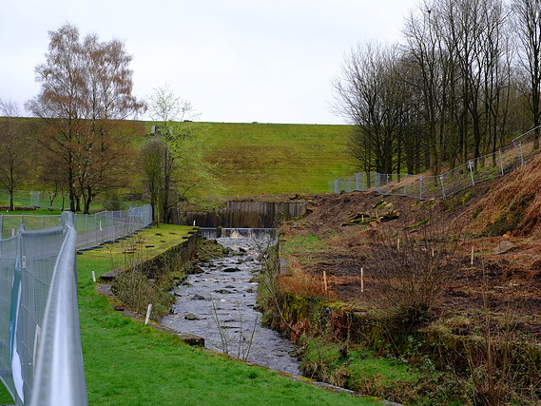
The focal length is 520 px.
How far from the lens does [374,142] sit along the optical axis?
45.5 meters

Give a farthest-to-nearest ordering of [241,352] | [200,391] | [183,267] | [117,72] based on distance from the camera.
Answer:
1. [117,72]
2. [183,267]
3. [241,352]
4. [200,391]

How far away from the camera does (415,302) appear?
8.54m

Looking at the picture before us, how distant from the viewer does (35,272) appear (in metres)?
4.26

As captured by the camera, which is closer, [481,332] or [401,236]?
[481,332]

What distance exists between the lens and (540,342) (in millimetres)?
6875

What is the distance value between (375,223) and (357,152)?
29.9 meters

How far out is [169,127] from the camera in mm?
41692

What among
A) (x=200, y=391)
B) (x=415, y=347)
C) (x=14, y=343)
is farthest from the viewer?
(x=415, y=347)

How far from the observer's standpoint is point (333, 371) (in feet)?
27.5

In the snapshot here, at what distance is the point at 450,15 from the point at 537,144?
866 cm

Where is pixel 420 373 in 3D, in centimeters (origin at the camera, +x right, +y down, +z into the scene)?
(213, 242, 738)

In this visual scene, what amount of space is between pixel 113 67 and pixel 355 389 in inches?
1438

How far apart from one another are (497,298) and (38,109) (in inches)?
1561

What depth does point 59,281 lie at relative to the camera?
5.60 ft

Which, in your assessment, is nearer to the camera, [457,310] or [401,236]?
[457,310]

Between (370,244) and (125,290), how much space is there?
842cm

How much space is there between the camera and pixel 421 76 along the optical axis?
36.6m

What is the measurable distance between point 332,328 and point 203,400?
4139 mm

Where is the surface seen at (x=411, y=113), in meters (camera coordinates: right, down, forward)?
(11.80, -7.49, 43.60)

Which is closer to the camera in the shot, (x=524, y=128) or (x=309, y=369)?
(x=309, y=369)

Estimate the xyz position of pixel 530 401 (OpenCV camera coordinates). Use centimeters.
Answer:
(300, 230, 599)

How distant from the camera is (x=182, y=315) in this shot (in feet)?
46.7
